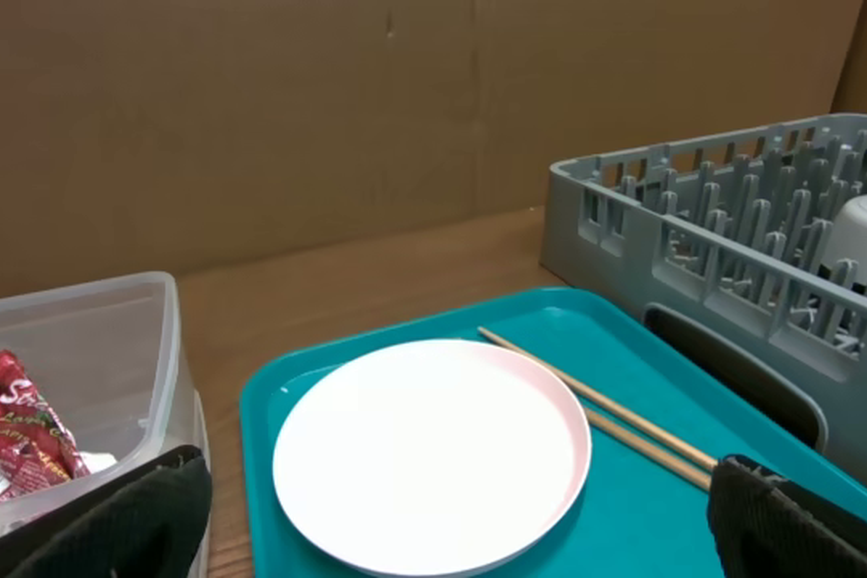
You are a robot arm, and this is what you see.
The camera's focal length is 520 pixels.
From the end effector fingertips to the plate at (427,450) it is 236 millimetres.
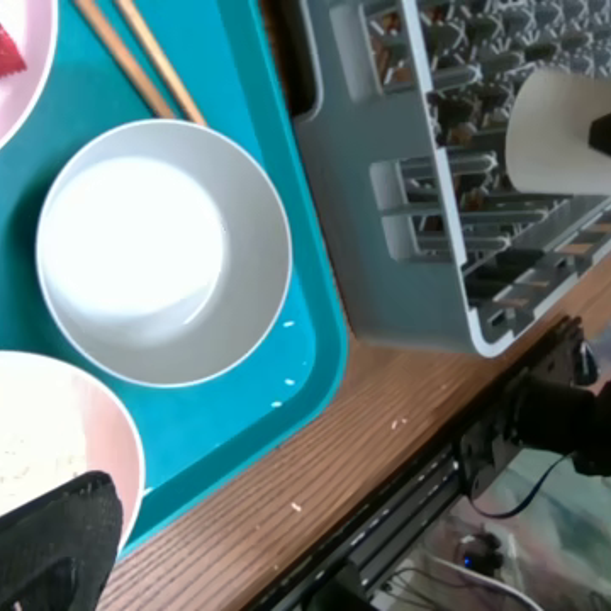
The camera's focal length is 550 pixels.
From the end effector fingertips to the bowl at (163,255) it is 229 millimetres.
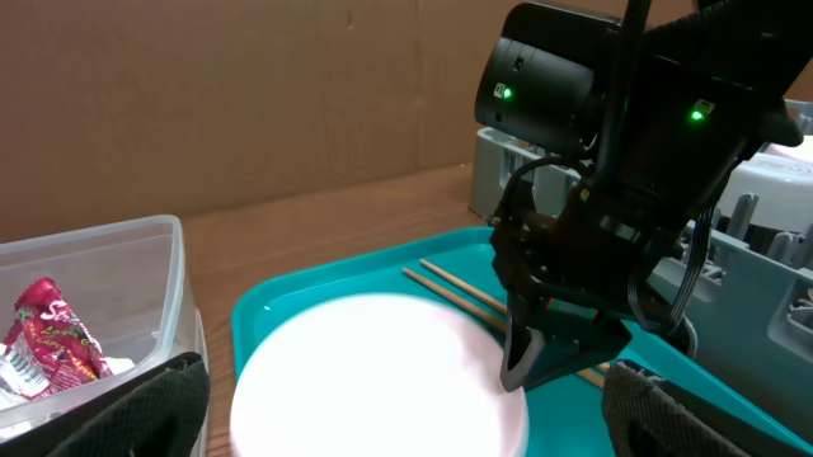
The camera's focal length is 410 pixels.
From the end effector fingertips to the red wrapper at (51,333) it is 259 millimetres.
